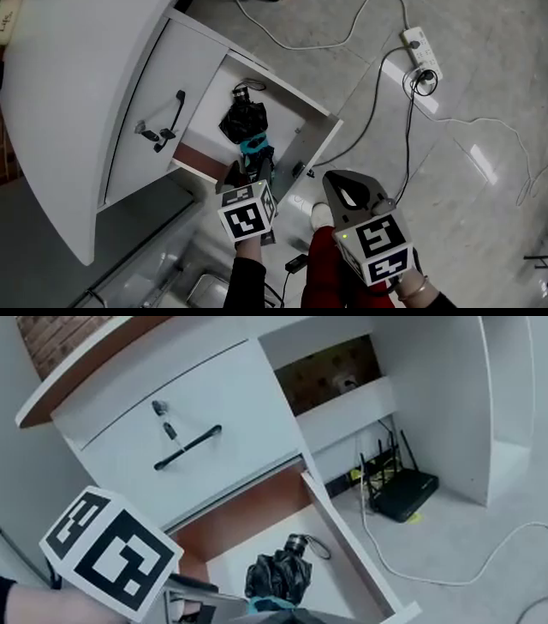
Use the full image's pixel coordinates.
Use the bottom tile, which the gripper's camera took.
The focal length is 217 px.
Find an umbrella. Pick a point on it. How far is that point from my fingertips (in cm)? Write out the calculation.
Where the fingertips would meet: pixel (280, 604), depth ≈ 10.7 cm
Umbrella: pixel (278, 577), depth ≈ 33.7 cm
Forward = object depth - fingertip depth = 33.7 - 10.7 = 23.0 cm
Right of the fingertips ≈ -1.8 cm
Down from the fingertips ≈ 6.7 cm
Total distance = √(forward² + right² + down²) = √(23.0² + (-1.8)² + 6.7²) = 24.0 cm
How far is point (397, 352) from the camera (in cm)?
60.0
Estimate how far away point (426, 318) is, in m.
0.43
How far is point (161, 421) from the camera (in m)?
0.26
